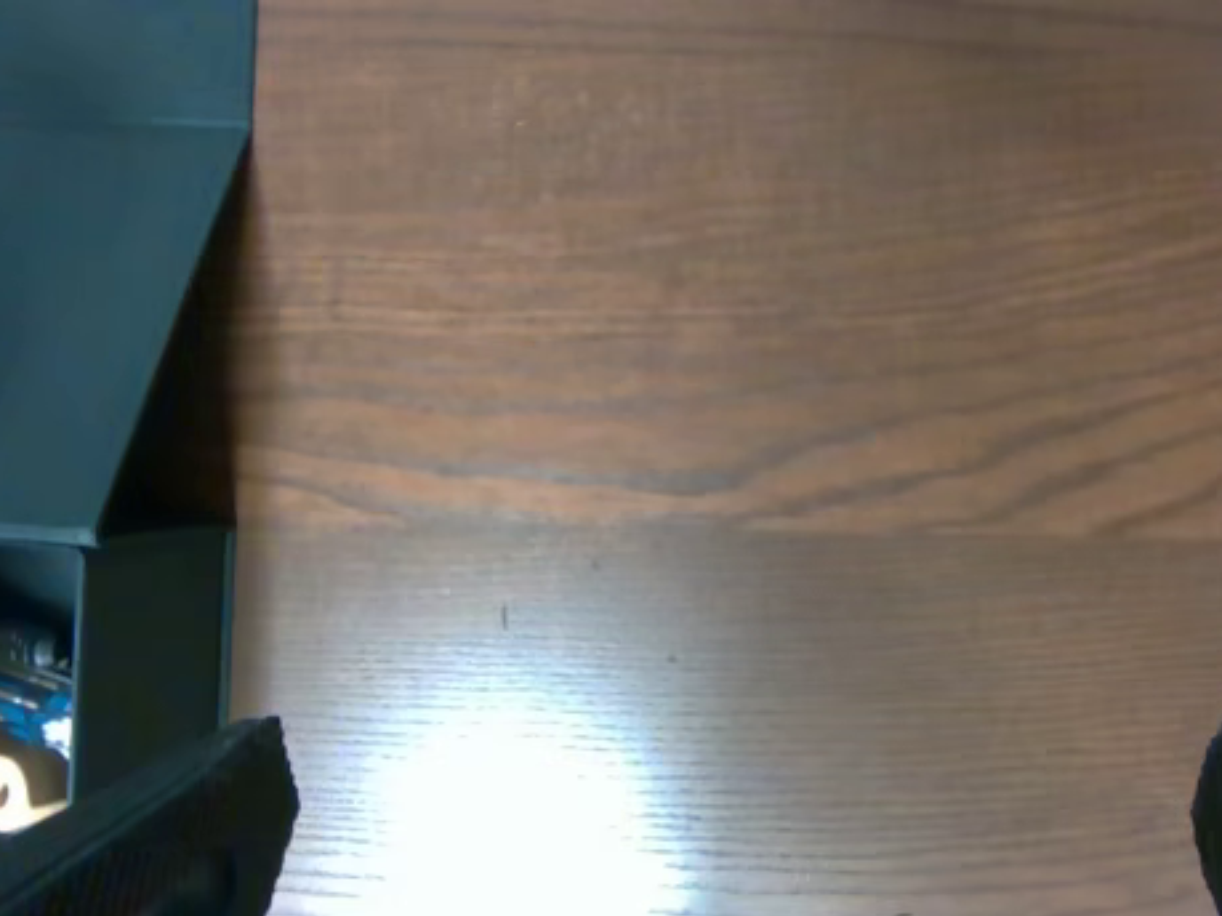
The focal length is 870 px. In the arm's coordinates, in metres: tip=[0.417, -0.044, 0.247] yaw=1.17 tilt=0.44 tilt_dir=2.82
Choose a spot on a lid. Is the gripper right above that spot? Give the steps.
Lid: at (51, 110)
Where the gripper would land: (726, 565)
Offset right in the image ~ -0.286 m
Offset up in the image ~ 0.191 m
Image right, in the arm's axes = (cos(yaw), sin(yaw)) = (cos(1.17), sin(1.17)) = (0.390, 0.921)
Image up, in the arm's axes = (-sin(yaw), cos(yaw)) = (-0.921, 0.390)
Move = offset right * image right + offset up * image up = -0.286 * (0.390, 0.921) + 0.191 * (-0.921, 0.390) = (-0.287, -0.189) m
Target = tip + move = (0.417, -0.044) + (-0.287, -0.189) = (0.130, -0.233) m
Distance to move = sqrt((-0.287)**2 + (-0.189)**2) = 0.344 m
Lined up (within 0.02 m)? 0.344 >= 0.02, so no
